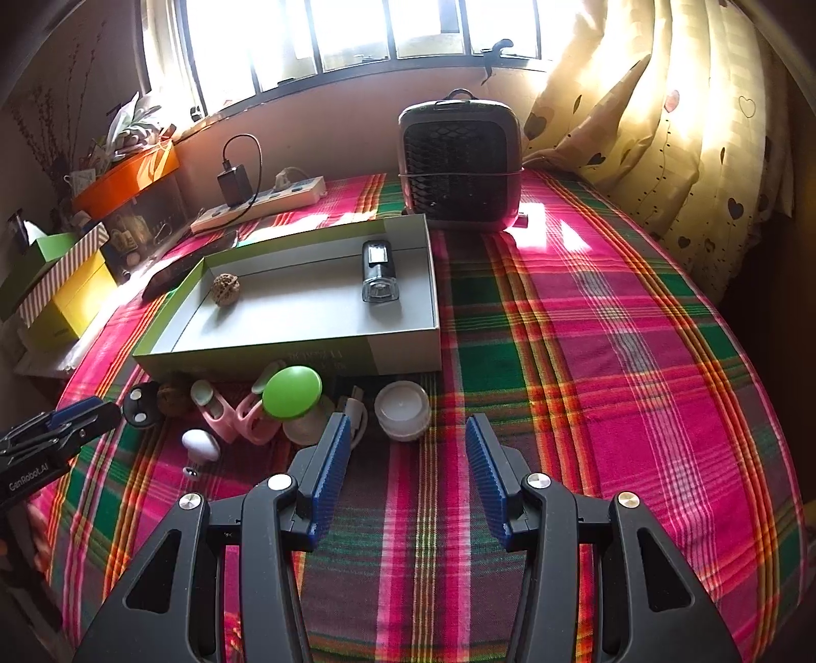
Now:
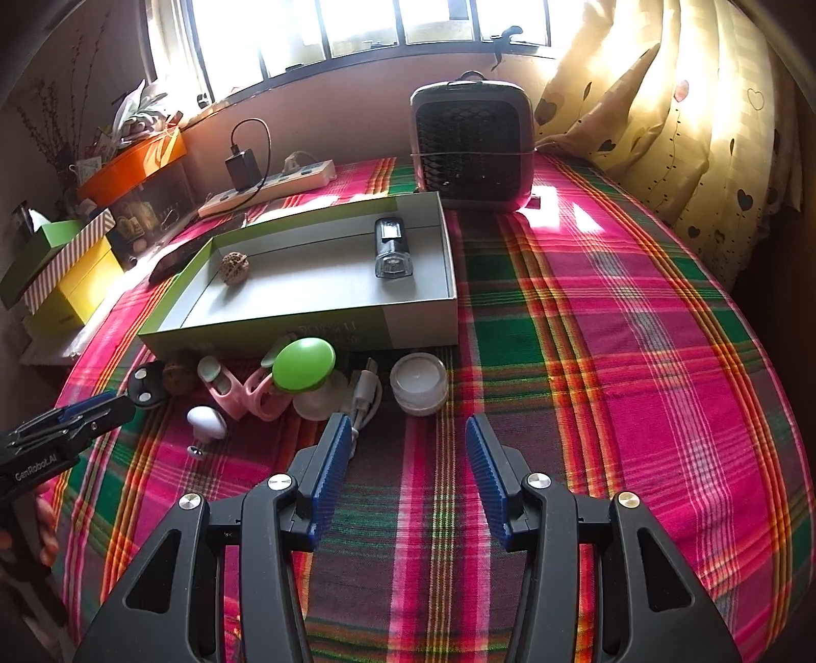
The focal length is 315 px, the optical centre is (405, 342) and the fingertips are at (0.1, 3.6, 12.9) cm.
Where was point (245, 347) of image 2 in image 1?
[236, 372]
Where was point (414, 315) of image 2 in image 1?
[398, 344]
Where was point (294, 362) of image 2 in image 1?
[283, 389]
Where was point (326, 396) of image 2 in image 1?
[314, 421]
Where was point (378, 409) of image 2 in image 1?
[364, 435]
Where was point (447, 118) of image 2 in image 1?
[434, 138]
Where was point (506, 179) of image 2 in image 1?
[493, 199]
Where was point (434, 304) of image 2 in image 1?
[417, 333]
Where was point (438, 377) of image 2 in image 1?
[421, 405]
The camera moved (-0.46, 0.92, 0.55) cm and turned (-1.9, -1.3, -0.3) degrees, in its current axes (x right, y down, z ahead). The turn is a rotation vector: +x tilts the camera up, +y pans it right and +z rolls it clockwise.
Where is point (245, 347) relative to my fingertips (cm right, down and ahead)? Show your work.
Match in image 1: (236, 372)
Lens distortion: too large to triangulate
Depth ≈ 18.0 cm
Right of the camera ≈ -10.1 cm
Down from the camera ≈ 0.3 cm
From the fingertips = (right, down, depth) − fingertips = (-10.1, 0.3, 18.0) − (0.1, 3.6, 12.9) = (-10.2, -3.3, 5.1) cm
Between the fingers? no
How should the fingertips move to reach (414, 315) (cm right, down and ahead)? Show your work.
Match in image 1: (398, 344)
Lens distortion: small
With the camera's turn undone = (398, 344) rotated by (1.9, 1.3, 0.3) degrees = (405, 334)
Disparity in y = 334 − 315 = 19 px
Pixels from centre = 334 − 342 = -8 px
Depth = (focal length × move down − pixels from centre × move ahead) ÷ disparity = (315 × 0.92 − (-8) × 0.55) ÷ 19 = (289.8 − (-4.4)) ÷ 19 = 294.2 ÷ 19 = 15.5 cm
Right of the camera = (x − centre x) × depth ÷ focal length = (414 − 405) × 15.5 ÷ 315 = 0.4 cm
Down from the camera = (y − centre y) × depth ÷ focal length = (315 − 342) × 15.5 ÷ 315 = -1.3 cm
From the fingertips = (right, down, depth) − fingertips = (0.4, -1.3, 15.5) − (0.1, 3.6, 12.9) = (0.3, -4.9, 2.6) cm
Between the fingers? no
